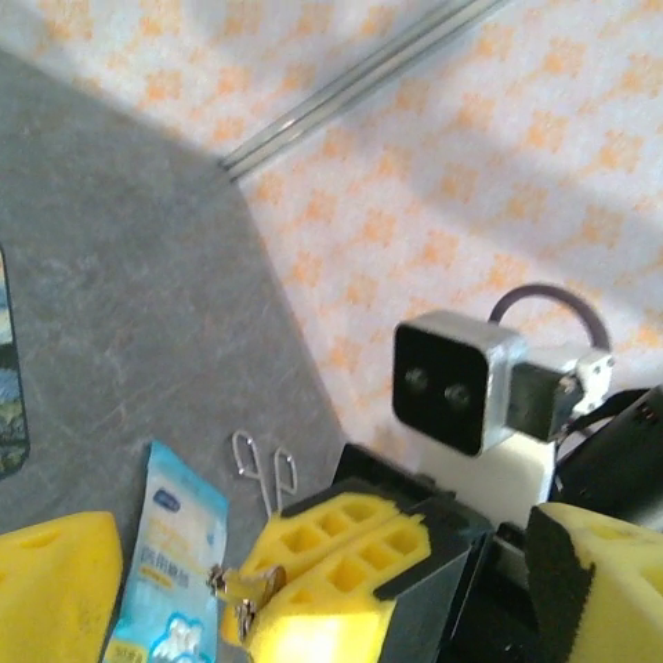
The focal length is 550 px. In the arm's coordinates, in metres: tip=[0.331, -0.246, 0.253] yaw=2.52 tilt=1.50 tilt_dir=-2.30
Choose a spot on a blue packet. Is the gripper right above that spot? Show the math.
Blue packet: pixel (167, 622)
Spot straight below the gripper: left of the image
Offset right in the image ~ 0.155 m
Offset up in the image ~ 0.118 m
Image right, in the arm's axes = (cos(yaw), sin(yaw)) = (cos(2.52), sin(2.52)) = (-0.813, 0.582)
Image up, in the arm's axes = (-sin(yaw), cos(yaw)) = (-0.582, -0.813)
Move = offset right * image right + offset up * image up = 0.155 * (-0.813, 0.582) + 0.118 * (-0.582, -0.813) = (-0.195, -0.006) m
New position = tip + move = (0.331, -0.246) + (-0.195, -0.006) = (0.136, -0.252) m
Distance to move = sqrt((-0.195)**2 + (-0.006)**2) = 0.195 m
Lined up (within 0.02 m)? 0.195 >= 0.02, so no
